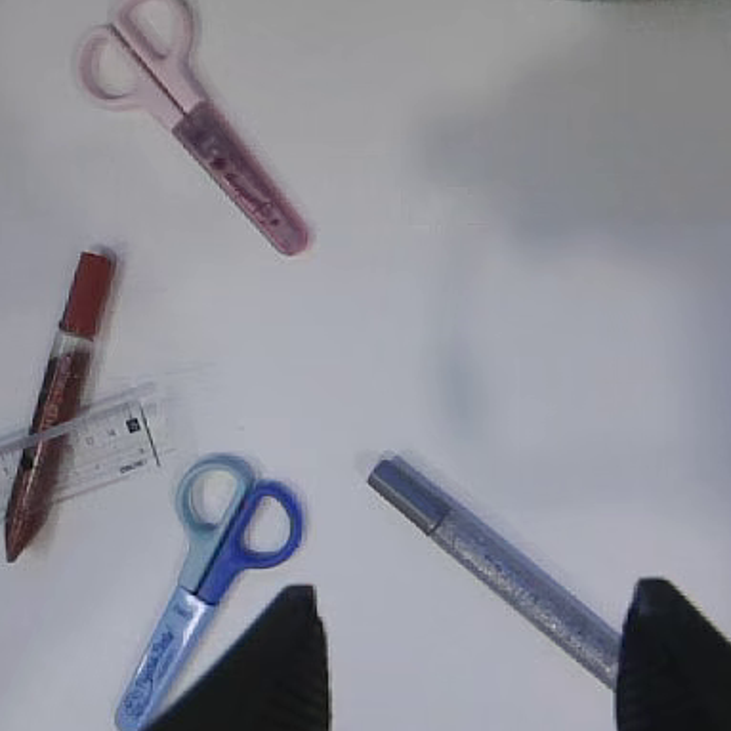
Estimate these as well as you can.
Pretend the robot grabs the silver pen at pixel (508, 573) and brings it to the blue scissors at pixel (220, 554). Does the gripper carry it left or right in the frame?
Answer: left
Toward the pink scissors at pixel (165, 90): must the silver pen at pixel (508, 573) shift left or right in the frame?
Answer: left
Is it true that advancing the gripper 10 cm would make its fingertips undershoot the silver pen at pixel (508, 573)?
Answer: yes
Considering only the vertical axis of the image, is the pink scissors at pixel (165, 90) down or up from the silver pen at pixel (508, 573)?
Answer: up
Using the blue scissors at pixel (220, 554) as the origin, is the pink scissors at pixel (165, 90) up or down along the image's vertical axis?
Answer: up
